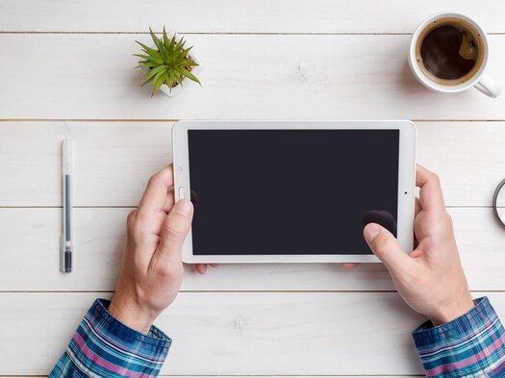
(1) What's the distance from my viewpoint to the pen at column 66, row 207?
(a) 41.4 cm (b) 79.2 cm
Solution: (b)
(2) Say the depth of the white plant pot at column 184, row 80.
(a) 16.2 cm (b) 35.6 cm (c) 7.4 cm (d) 78.1 cm
Solution: (d)
(3) How far is the white ceramic mug at column 467, row 84 from me, looking through this camera?
(a) 16.3 cm (b) 73.7 cm (c) 7.7 cm (d) 34.7 cm
Solution: (b)
(4) How far away does the coffee cup at column 451, row 55 sit from the point where this was shot?
(a) 36.6 cm (b) 75.1 cm
Solution: (b)
(5) Is the tablet at column 293, row 188 more distant from the camera than 100 cm?
(a) No (b) Yes
Solution: (a)
(6) Along the viewing direction, how far away is the point at column 433, row 191?
(a) 21.0 cm (b) 39.8 cm (c) 75.4 cm (d) 142.7 cm
Solution: (c)
